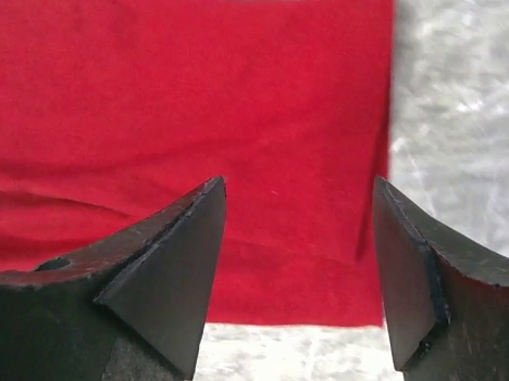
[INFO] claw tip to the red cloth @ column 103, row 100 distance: 168 mm.
